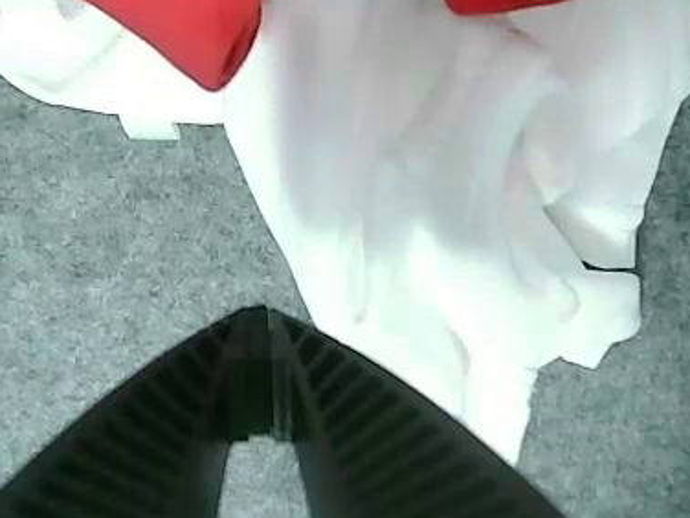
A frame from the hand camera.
camera distance: the white shirt located at (468, 190) less than the spot at (645, 76)? Return a boolean.
true

Now determine: the spot at (233, 506) or the spot at (336, 166), which is farther from the camera?
the spot at (233, 506)

Of the spot at (395, 272) and the spot at (134, 239), is the latter farther from the camera? Return a boolean.
true

Depth estimate for the spot at (250, 100), please. (Unit: cm)
14.6 cm

